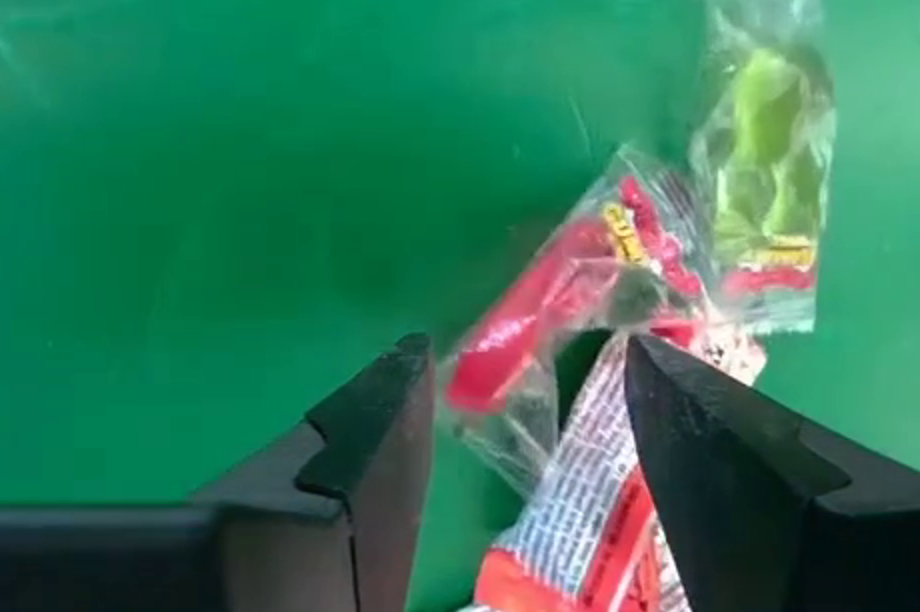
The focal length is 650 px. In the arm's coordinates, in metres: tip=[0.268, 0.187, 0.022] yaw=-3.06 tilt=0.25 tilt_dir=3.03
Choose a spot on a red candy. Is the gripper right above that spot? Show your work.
Red candy: pixel (541, 327)
Spot straight below the gripper: (525, 332)
Offset right in the image: about 0.003 m
Offset up in the image: about 0.001 m
Image right, in the arm's axes = (cos(yaw), sin(yaw)) = (cos(-3.06), sin(-3.06)) = (-0.997, -0.082)
Image up, in the arm's axes = (-sin(yaw), cos(yaw)) = (0.082, -0.997)
Move = offset right * image right + offset up * image up = 0.003 * (-0.997, -0.082) + 0.001 * (0.082, -0.997) = (-0.003, -0.001) m
Target = tip + move = (0.268, 0.187) + (-0.003, -0.001) = (0.265, 0.186) m
Length of the move = sqrt((-0.003)^2 + (-0.001)^2) = 0.003 m
Lined up (within 0.02 m)? 0.003 < 0.02, so yes
